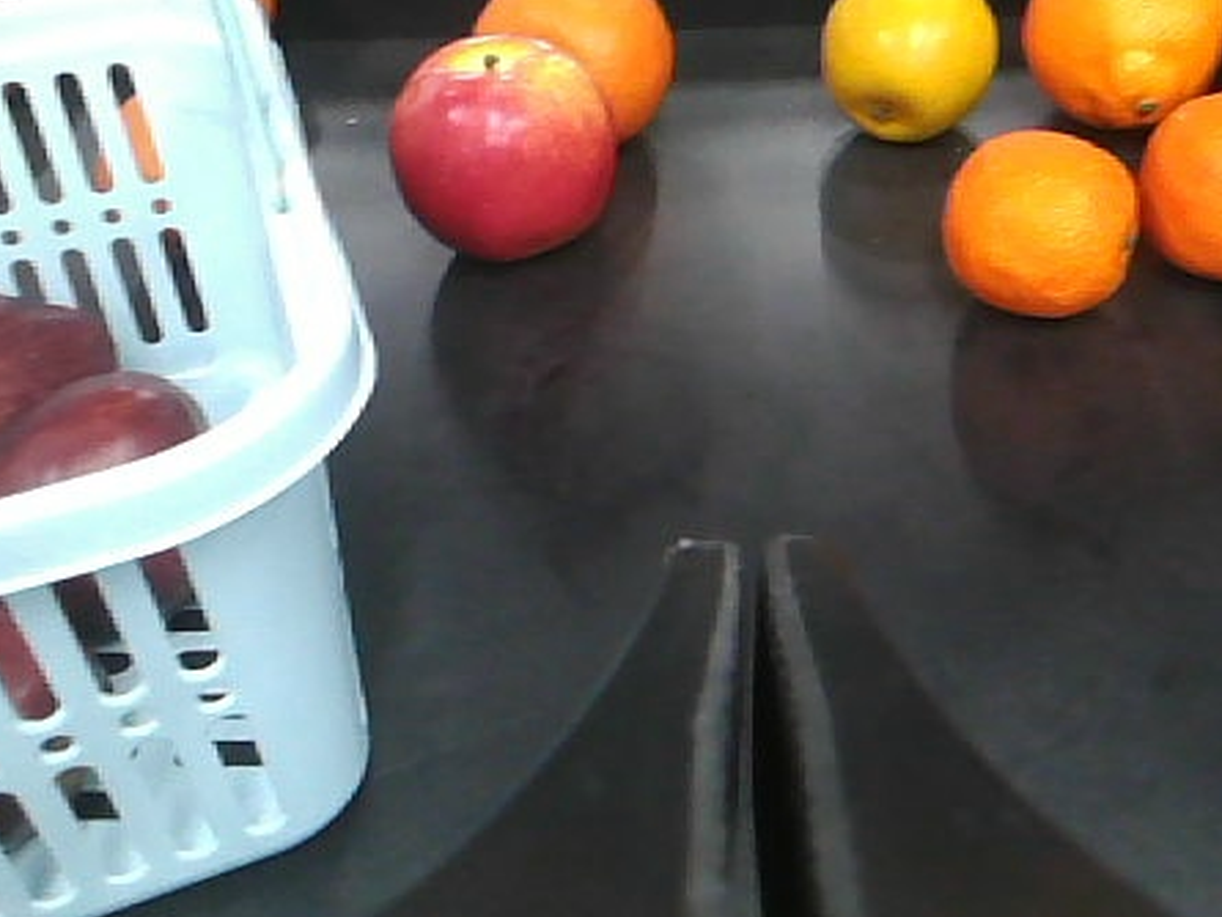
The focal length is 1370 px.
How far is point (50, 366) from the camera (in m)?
0.443
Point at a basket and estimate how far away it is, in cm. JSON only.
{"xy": [188, 742], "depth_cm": 31.7}
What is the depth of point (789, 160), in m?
0.667
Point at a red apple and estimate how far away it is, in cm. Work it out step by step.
Location: (506, 152)
Endpoints: (391, 148), (616, 148)
Apparent span = 616 - 391 = 225 px
Physical span ~ 9.3 cm
Depth = focal length * physical span / apparent span = 1370 * 9.3 / 225 = 56.6 cm
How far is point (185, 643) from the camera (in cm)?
29.8
